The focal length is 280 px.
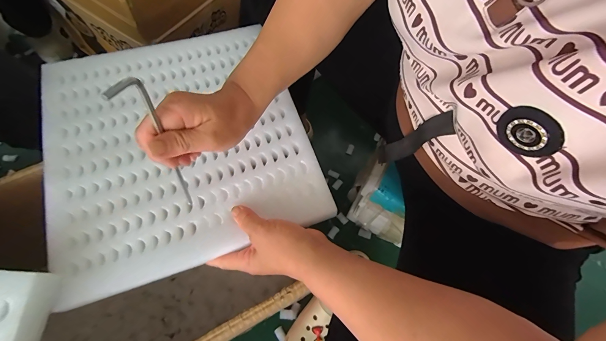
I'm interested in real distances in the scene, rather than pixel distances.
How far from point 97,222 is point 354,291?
30.7 cm

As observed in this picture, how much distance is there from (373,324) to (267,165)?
0.220m

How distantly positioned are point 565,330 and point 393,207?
10.33 inches

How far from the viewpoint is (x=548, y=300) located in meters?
0.306

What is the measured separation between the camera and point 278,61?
0.991 feet

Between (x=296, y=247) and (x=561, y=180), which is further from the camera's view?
(x=296, y=247)

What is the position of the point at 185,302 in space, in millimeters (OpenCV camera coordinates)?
(-223, 251, 539)

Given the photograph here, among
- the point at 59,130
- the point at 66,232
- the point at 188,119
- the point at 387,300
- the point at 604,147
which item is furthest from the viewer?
the point at 59,130

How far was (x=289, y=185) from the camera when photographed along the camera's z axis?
0.355m

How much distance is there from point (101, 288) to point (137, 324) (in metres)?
0.291

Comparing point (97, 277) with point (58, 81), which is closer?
point (97, 277)

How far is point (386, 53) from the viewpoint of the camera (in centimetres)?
66.4

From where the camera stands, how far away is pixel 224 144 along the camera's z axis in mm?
273

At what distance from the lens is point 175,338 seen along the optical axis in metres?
0.527

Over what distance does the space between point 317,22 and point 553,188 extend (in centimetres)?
26.3

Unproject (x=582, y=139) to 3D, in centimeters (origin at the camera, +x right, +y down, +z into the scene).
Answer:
(14.1, -1.5, 14.3)

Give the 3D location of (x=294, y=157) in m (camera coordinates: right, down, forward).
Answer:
(-0.011, -0.017, 0.371)

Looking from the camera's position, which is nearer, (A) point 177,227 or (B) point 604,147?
(B) point 604,147

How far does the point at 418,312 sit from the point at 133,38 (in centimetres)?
69.1

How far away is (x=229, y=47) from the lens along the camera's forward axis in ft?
1.479

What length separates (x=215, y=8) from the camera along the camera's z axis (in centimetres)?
69.9

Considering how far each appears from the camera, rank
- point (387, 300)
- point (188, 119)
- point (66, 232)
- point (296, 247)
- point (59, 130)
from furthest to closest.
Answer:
1. point (59, 130)
2. point (66, 232)
3. point (296, 247)
4. point (188, 119)
5. point (387, 300)

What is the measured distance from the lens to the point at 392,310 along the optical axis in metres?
0.219
